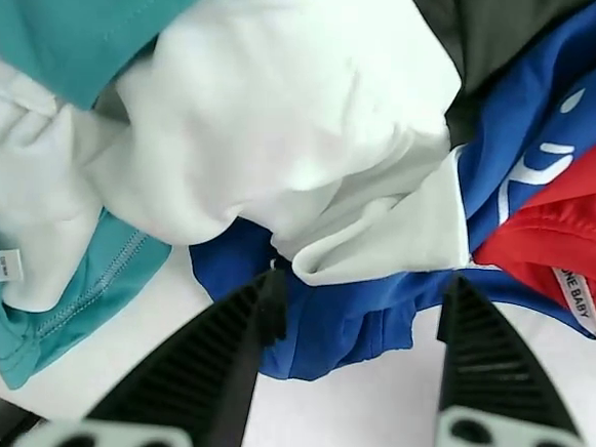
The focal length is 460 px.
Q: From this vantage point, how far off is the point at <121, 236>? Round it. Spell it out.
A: Twenty-one centimetres
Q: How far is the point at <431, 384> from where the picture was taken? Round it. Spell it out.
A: Twenty-three centimetres
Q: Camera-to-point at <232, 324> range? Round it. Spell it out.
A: Eleven centimetres
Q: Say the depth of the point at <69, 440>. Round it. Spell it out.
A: Seven centimetres
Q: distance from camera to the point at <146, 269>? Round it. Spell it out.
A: Twenty-two centimetres
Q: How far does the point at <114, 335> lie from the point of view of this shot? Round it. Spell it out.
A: Twenty-three centimetres
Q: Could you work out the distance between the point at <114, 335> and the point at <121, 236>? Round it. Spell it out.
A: Six centimetres
